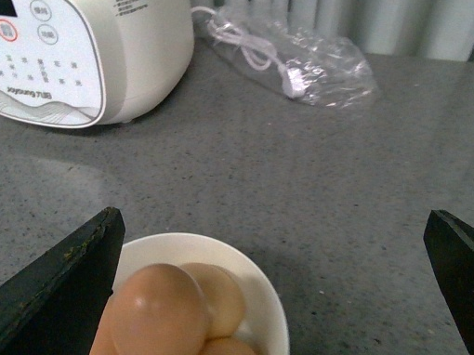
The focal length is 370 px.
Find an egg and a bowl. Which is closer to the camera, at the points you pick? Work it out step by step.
Egg: pixel (160, 318), depth ~ 14.9 cm
Bowl: pixel (263, 327), depth ~ 19.2 cm
Depths: 14.9 < 19.2
Closer to the camera: egg
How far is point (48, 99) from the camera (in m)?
0.329
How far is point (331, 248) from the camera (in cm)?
27.2
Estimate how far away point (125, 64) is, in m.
0.321
